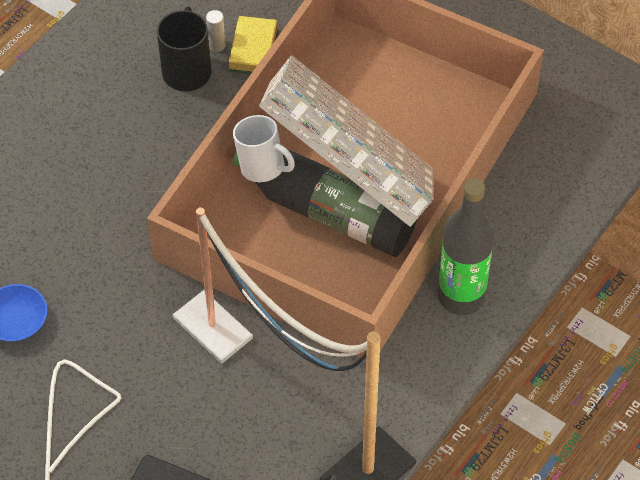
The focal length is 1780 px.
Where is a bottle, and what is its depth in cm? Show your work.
Pixel: (466, 253)
Edges: (443, 244), (491, 249)
Size in pixels = √((491 − 443)² + (249 − 244)²) = 48 px
Real size ≈ 7.2 cm
Distance from the camera = focal length × real size ÷ size in pixels = 1780 × 7.2 ÷ 48 = 267.0 cm
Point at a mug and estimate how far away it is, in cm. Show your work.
Pixel: (260, 149)
Edges: (247, 117), (273, 178)
Size in pixels = √((273 − 247)² + (178 − 117)²) = 66 px
Real size ≈ 10.6 cm
Distance from the camera = focal length × real size ÷ size in pixels = 1780 × 10.6 ÷ 66 = 285.9 cm
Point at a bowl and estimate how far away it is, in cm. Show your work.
Pixel: (20, 312)
Edges: (23, 285), (23, 339)
Size in pixels = 339 − 285 = 54 px
Real size ≈ 9.0 cm
Distance from the camera = focal length × real size ÷ size in pixels = 1780 × 9.0 ÷ 54 = 296.7 cm
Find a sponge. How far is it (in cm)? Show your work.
Pixel: (251, 43)
Edges: (233, 41), (268, 49)
Size in pixels = √((268 − 233)² + (49 − 41)²) = 36 px
Real size ≈ 6.3 cm
Distance from the camera = focal length × real size ÷ size in pixels = 1780 × 6.3 ÷ 36 = 311.5 cm
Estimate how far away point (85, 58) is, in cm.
309.9
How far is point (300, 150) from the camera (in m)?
2.987
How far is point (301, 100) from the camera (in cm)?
268.4
